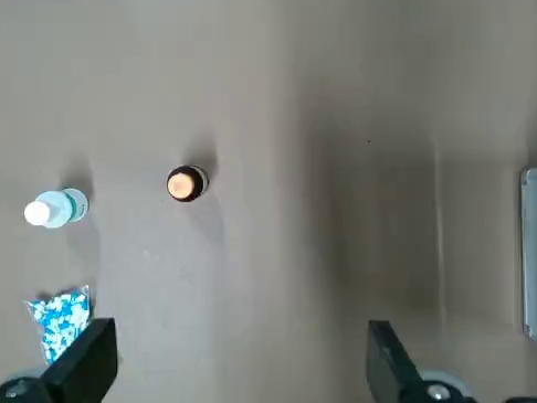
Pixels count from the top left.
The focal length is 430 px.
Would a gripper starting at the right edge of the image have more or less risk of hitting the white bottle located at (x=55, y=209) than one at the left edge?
less

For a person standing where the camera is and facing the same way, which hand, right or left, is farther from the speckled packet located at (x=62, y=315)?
right

